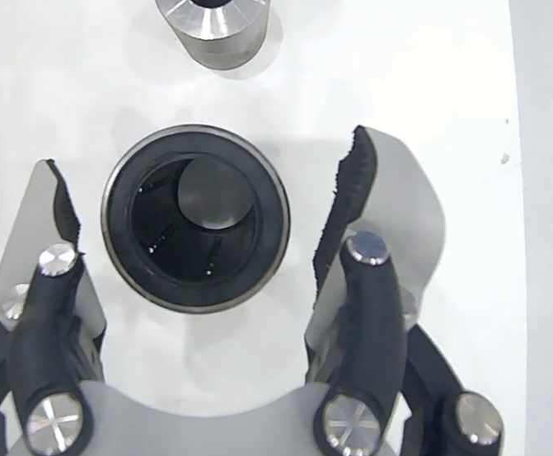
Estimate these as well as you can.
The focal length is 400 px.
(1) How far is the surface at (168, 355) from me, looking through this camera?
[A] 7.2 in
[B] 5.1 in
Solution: A
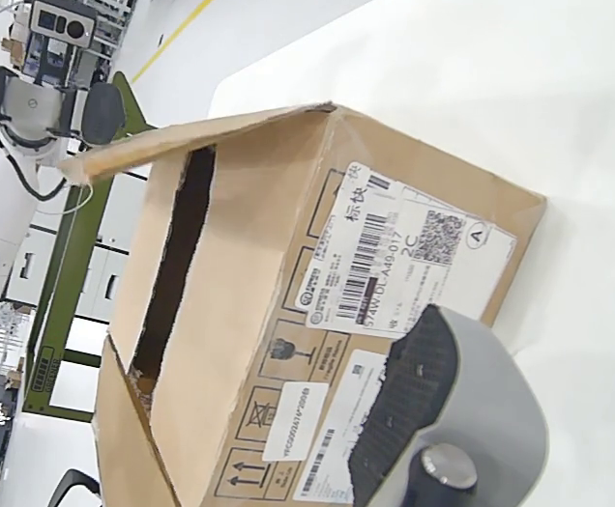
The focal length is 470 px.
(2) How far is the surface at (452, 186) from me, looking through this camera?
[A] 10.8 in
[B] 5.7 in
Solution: A
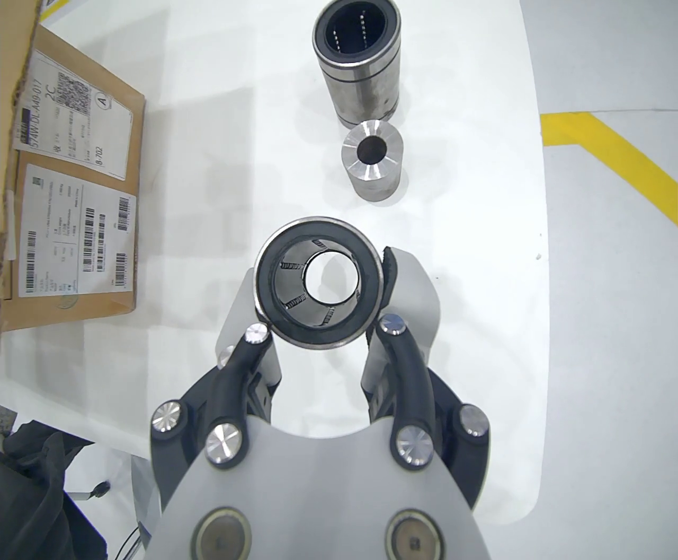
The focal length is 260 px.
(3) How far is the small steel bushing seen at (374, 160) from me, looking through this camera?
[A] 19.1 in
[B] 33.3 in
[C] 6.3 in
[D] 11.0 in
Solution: C
